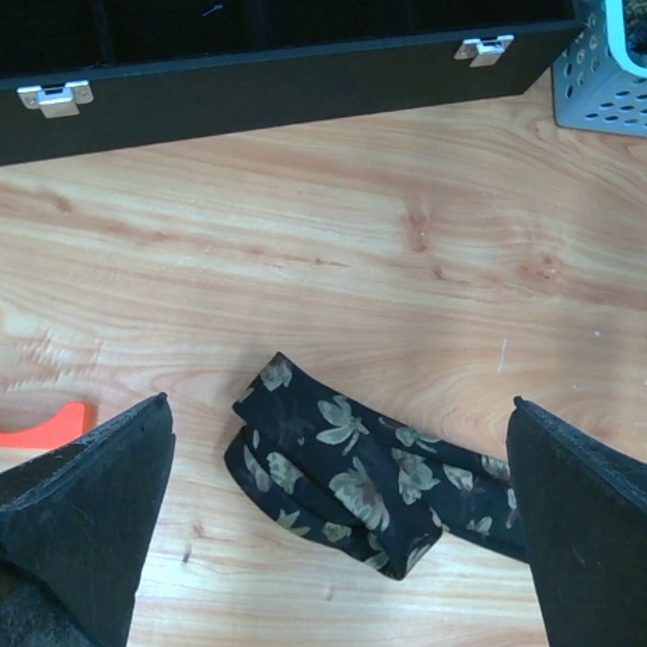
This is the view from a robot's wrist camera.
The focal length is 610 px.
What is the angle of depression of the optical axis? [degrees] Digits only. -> 76
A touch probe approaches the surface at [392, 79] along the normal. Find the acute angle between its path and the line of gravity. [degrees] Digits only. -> 88
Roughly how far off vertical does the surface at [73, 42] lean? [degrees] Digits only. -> 83
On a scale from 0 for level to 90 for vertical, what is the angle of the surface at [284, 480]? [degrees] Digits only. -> 24
